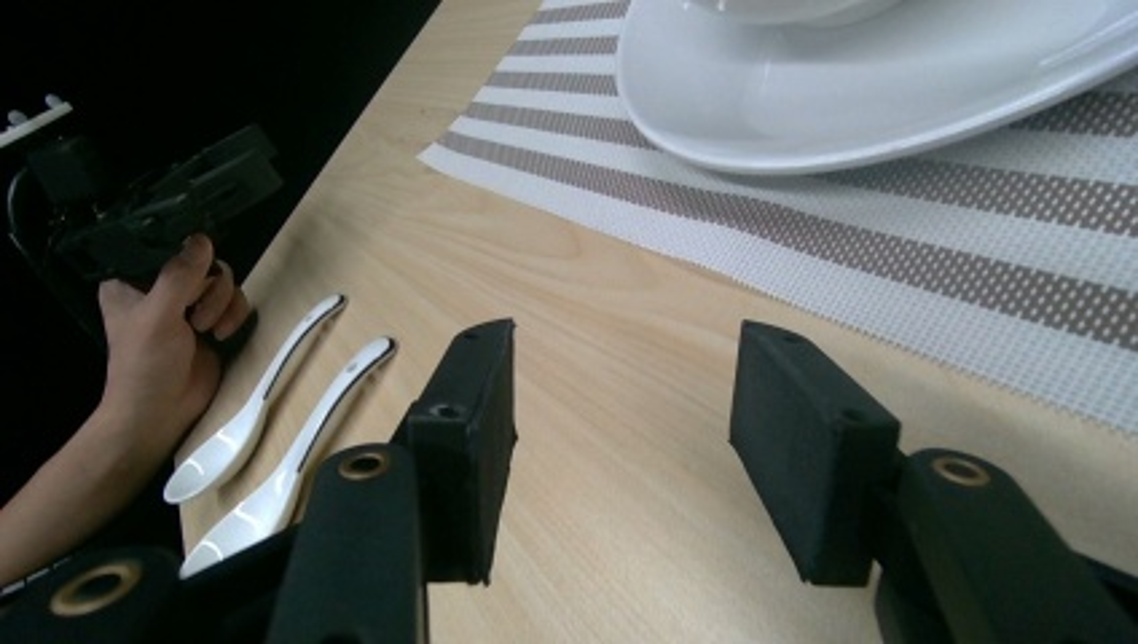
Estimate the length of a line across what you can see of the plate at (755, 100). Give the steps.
Real size ≈ 13.7 cm
Edges: (618, 87), (1088, 87)
Size in the image = 1088 - 618 = 470 px
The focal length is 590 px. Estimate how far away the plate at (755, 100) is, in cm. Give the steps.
Depth = focal length · real size / size in the image = 590 · 13.7 / 470 = 17.2 cm
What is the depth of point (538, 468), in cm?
18.2
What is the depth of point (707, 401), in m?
0.156
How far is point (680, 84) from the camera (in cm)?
20.8
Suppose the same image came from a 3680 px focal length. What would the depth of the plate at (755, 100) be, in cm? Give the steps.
Depth = focal length · real size / size in the image = 3680 · 13.7 / 470 = 107.3 cm
